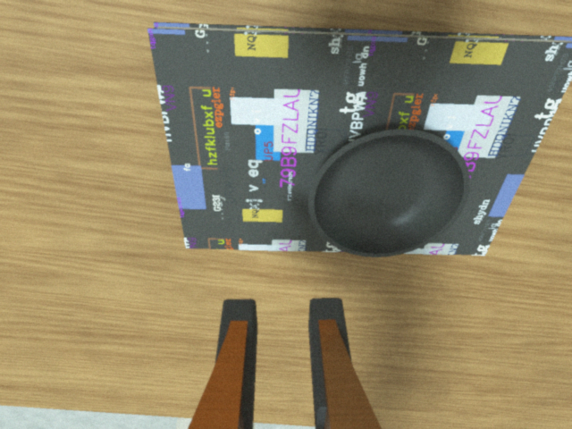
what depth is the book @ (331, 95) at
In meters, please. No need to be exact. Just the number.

0.19

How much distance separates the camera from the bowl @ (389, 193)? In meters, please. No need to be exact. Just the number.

0.22

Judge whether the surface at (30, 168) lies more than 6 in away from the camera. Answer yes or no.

yes

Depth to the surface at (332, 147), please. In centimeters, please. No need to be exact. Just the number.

21

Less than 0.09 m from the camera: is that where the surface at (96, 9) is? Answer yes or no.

no

